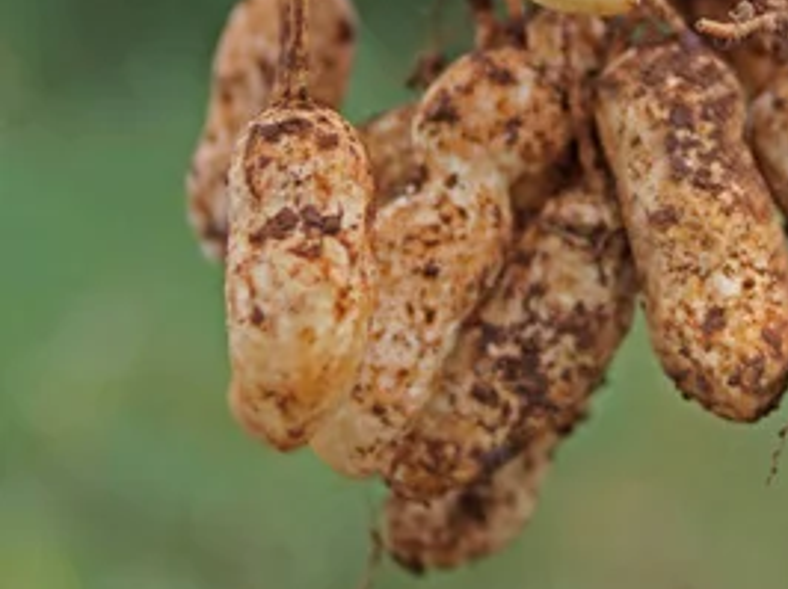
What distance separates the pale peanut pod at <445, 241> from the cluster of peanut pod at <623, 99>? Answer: 21 millimetres
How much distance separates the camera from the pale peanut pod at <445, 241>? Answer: 302 millimetres
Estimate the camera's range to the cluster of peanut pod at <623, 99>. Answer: 305 millimetres
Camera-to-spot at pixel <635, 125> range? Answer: 302 millimetres
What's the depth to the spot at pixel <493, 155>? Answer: 309 millimetres
